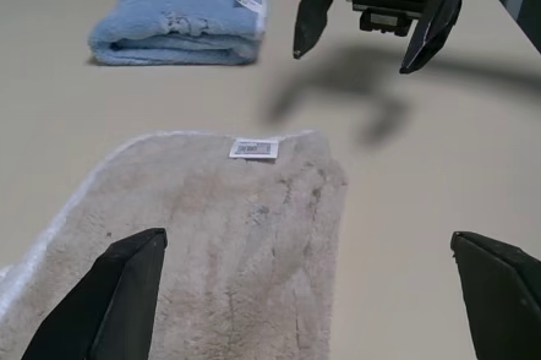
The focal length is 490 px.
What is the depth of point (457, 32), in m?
0.518
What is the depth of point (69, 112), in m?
0.377
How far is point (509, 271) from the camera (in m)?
0.093
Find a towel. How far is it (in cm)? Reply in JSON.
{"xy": [241, 328], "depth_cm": 18.0}
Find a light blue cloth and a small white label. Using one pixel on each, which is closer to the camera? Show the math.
Light blue cloth: pixel (179, 21), depth: about 42.7 cm
Small white label: pixel (244, 150), depth: about 25.9 cm
Comparison: 25.9 < 42.7
Closer to the camera: small white label
